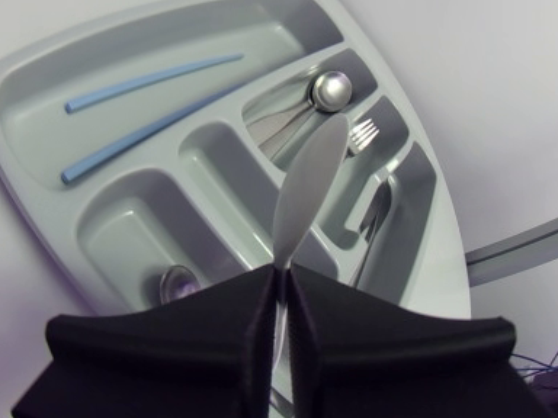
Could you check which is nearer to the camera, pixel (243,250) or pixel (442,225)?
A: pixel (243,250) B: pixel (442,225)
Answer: A
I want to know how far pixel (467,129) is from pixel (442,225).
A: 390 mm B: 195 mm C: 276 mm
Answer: C
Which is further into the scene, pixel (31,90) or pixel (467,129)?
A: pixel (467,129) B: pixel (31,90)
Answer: A
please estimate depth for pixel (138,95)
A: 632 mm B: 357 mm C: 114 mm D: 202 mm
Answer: D
